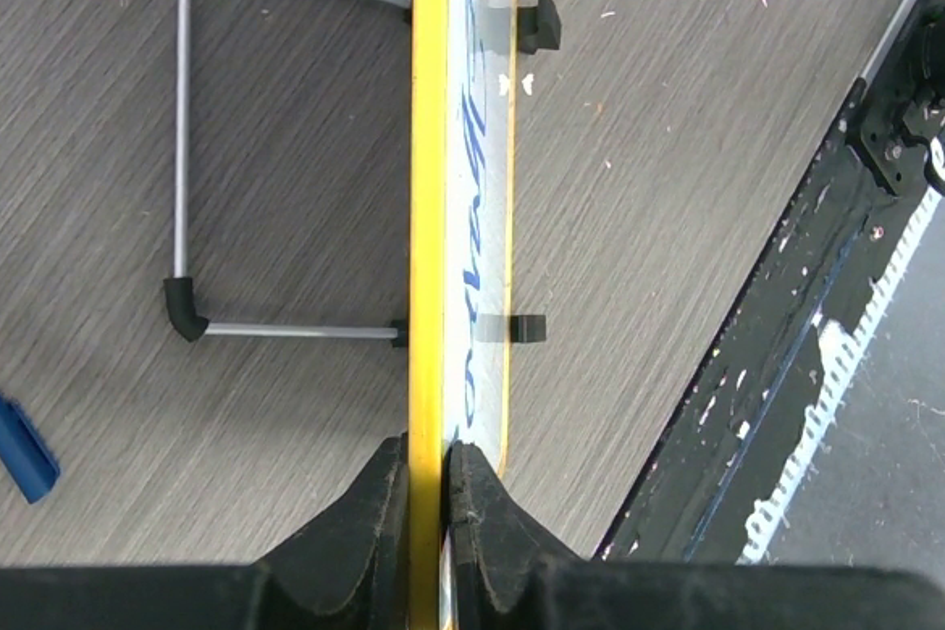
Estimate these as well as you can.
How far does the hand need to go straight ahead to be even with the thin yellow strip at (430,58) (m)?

0.035

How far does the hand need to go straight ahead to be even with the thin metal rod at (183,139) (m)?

0.161

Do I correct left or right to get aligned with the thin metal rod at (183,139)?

left

